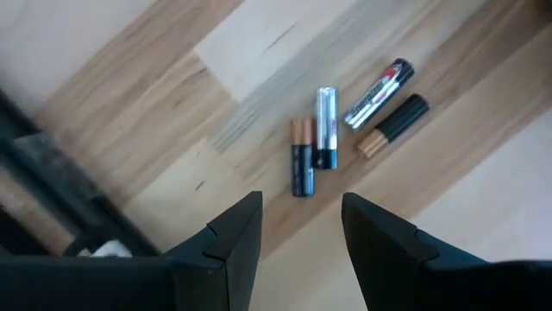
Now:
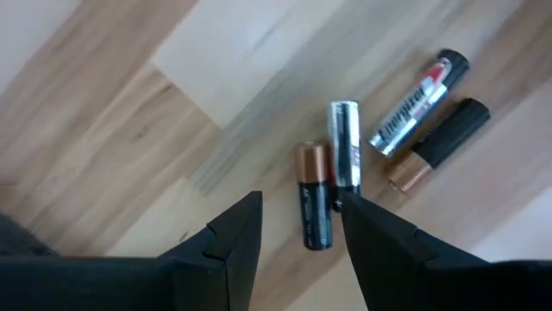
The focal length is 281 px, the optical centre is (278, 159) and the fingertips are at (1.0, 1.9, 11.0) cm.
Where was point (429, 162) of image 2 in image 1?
[386, 137]
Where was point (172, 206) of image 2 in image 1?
[193, 160]
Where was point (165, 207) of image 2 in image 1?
[187, 161]
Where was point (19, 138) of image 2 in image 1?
[91, 97]
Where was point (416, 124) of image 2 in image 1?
[377, 108]
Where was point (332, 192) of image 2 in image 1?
[315, 153]
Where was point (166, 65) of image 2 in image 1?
[204, 53]
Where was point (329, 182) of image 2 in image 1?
[314, 145]
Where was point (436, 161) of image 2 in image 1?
[392, 136]
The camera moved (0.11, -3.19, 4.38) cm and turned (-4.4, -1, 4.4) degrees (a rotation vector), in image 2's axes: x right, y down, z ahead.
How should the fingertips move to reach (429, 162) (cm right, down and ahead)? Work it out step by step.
In image 1: (386, 137)
Lens distortion: small
Corrected for the turn = (386, 137) rotated by (4.4, 1, -4.4) degrees = (390, 106)
Disparity in y = 106 - 162 = -56 px
Pixels from centre = 106 - 159 = -53 px
Depth = (focal length * move down - pixels from centre * move ahead) / disparity = (281 * (-3.19) - (-53) * 4.38) / (-56) = (-896.39 - (-232.14)) / (-56) = -664.25 / (-56) = 11.9 cm
Right of the camera = (x - centre x) * depth / focal length = (429 - 278) * 11.9 / 281 = 6.4 cm
Down from the camera = (y - centre y) * depth / focal length = (162 - 159) * 11.9 / 281 = 0.1 cm
From the fingertips = (right, down, depth) - fingertips = (6.4, 0.1, 11.9) - (1.0, 1.9, 11.0) = (5.4, -1.8, 0.9) cm
Would the fingertips close on that exact spot? no
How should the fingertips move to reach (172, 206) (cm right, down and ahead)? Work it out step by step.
In image 1: (193, 160)
Lens distortion: small
Corrected for the turn = (193, 160) rotated by (4.4, 1, -4.4) degrees = (198, 145)
Disparity in y = 145 - 206 = -61 px
Pixels from centre = 145 - 159 = -14 px
Depth = (focal length * move down - pixels from centre * move ahead) / disparity = (281 * (-3.19) - (-14) * 4.38) / (-61) = (-896.39 - (-61.32)) / (-61) = -835.07 / (-61) = 13.7 cm
Right of the camera = (x - centre x) * depth / focal length = (172 - 278) * 13.7 / 281 = -5.2 cm
Down from the camera = (y - centre y) * depth / focal length = (206 - 159) * 13.7 / 281 = 2.3 cm
From the fingertips = (right, down, depth) - fingertips = (-5.2, 2.3, 13.7) - (1.0, 1.9, 11.0) = (-6.2, 0.4, 2.7) cm
Would the fingertips close on that exact spot? no
